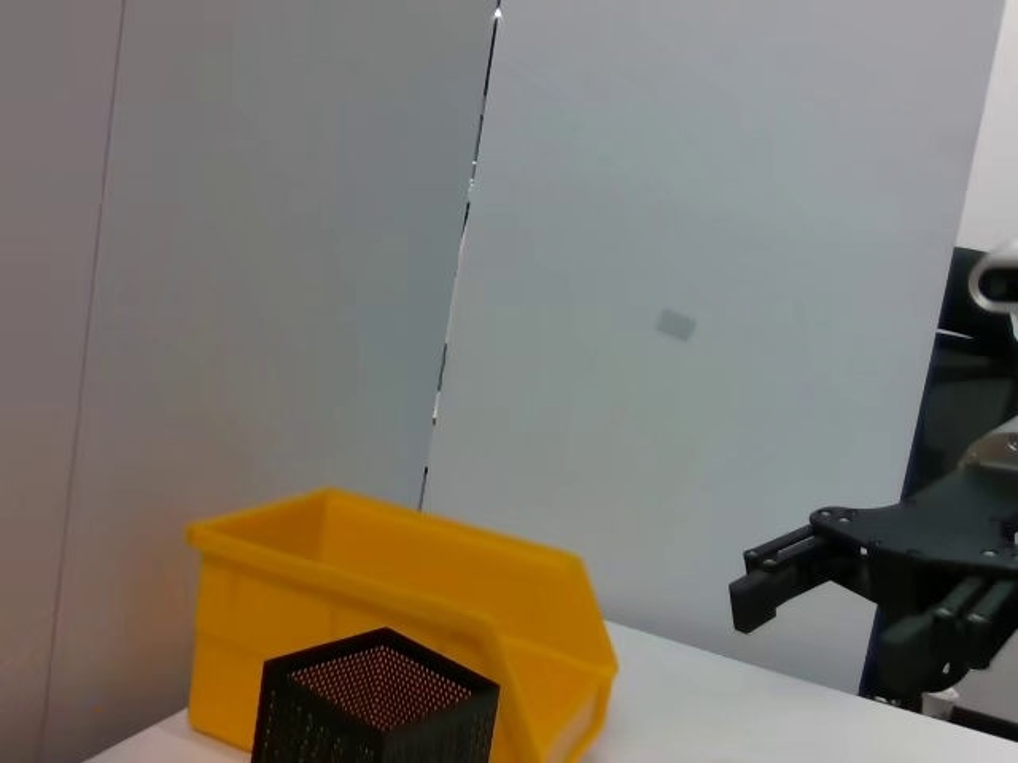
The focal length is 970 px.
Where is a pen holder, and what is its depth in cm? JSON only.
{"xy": [374, 700], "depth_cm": 44.8}
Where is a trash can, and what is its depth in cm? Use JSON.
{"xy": [396, 612], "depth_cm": 47.4}
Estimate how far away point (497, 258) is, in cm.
84.0
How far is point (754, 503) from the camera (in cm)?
81.0
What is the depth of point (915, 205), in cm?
76.1
